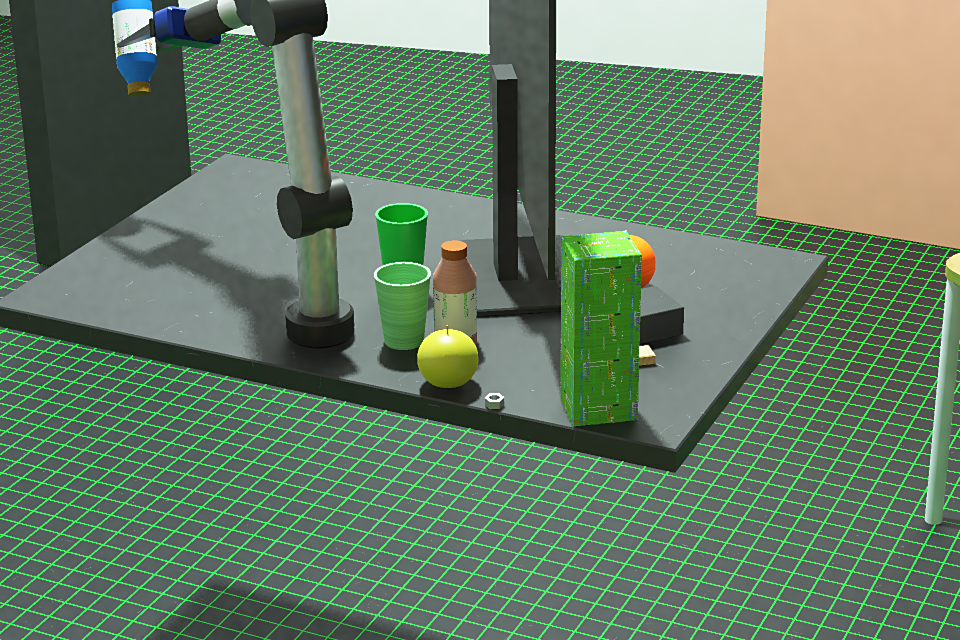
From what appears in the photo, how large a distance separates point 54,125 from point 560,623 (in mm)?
1671

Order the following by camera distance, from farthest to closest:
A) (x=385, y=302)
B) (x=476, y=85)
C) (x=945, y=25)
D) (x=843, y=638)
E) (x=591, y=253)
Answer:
(x=476, y=85) → (x=945, y=25) → (x=843, y=638) → (x=385, y=302) → (x=591, y=253)

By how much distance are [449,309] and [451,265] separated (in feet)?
0.18

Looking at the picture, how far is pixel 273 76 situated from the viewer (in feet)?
18.00

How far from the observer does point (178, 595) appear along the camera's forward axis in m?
3.33

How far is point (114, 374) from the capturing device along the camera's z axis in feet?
13.13

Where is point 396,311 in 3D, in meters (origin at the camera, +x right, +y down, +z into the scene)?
(-0.099, -0.010, 2.568)

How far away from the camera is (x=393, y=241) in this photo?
106.14 inches

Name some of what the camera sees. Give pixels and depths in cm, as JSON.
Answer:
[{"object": "box", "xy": [600, 327], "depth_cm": 237.0}, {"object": "nut", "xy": [494, 401], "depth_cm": 245.3}]

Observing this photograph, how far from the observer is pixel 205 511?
11.657ft

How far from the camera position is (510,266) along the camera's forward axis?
2741 mm

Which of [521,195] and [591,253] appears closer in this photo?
[591,253]

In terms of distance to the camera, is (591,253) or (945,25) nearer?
(591,253)

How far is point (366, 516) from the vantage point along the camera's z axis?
11.593ft

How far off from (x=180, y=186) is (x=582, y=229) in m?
0.59

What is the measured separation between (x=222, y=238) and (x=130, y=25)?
12.18 inches

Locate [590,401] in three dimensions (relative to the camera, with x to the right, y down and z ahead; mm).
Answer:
(123, 91, 2408)

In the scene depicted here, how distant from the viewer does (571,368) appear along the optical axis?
2399 millimetres
